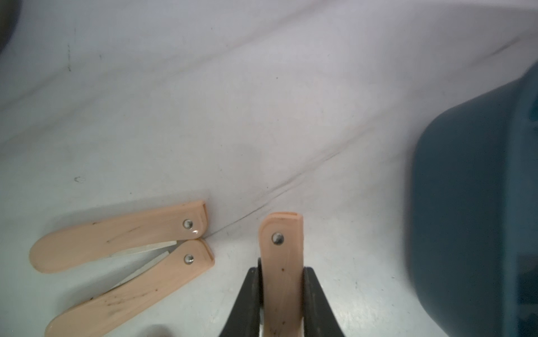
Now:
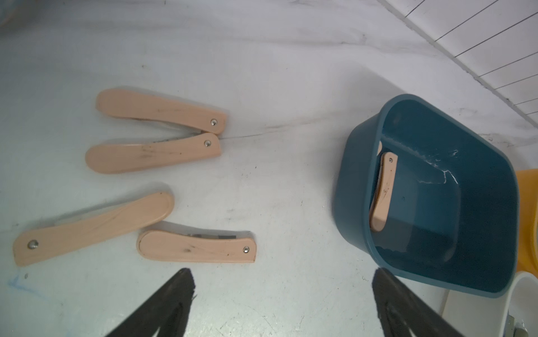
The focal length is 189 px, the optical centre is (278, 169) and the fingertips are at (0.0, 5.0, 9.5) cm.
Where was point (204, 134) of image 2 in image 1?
[181, 246]
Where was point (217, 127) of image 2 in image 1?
[196, 227]
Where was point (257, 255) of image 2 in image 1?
out of view
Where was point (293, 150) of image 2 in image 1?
[323, 208]
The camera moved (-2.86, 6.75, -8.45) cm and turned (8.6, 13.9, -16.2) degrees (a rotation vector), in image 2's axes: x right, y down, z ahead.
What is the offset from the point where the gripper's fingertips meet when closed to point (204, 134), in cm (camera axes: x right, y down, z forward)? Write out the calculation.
In image 1: (181, 246)
Lens distortion: small
Corrected for the turn = (181, 246) rotated by (-8.6, -13.9, 16.2) degrees = (73, 254)
Shift in x = 73 - 204 = -131 px
Pixels from centre = 73 - 278 = -205 px
Depth = (focal length × move right - pixels from centre × move ahead) / shift = (189 × (-2.86) - (-205) × (-8.45)) / (-131) = (-540.54 - 1732.25) / (-131) = -2272.79 / (-131) = 17.3 cm
Right of the camera ≈ -6.8 cm
Down from the camera ≈ -3.0 cm
Offset = (right, down, depth) - fingertips = (-6.8, -3.0, 17.3) - (0.0, 5.0, 9.5) = (-6.8, -8.0, 7.8) cm
Between the fingers? no
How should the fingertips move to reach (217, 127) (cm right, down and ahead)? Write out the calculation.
In image 1: (196, 227)
Lens distortion: small
Corrected for the turn = (196, 227) rotated by (-8.6, -13.9, 16.2) degrees = (106, 233)
Shift in x = 106 - 217 = -111 px
Pixels from centre = 106 - 278 = -172 px
Depth = (focal length × move right - pixels from centre × move ahead) / shift = (189 × (-2.86) - (-172) × (-8.45)) / (-111) = (-540.54 - 1453.4) / (-111) = -1993.94 / (-111) = 18.0 cm
Right of the camera ≈ -5.7 cm
Down from the camera ≈ -3.7 cm
Offset = (right, down, depth) - fingertips = (-5.7, -3.7, 18.0) - (0.0, 5.0, 9.5) = (-5.7, -8.7, 8.5) cm
Between the fingers? no
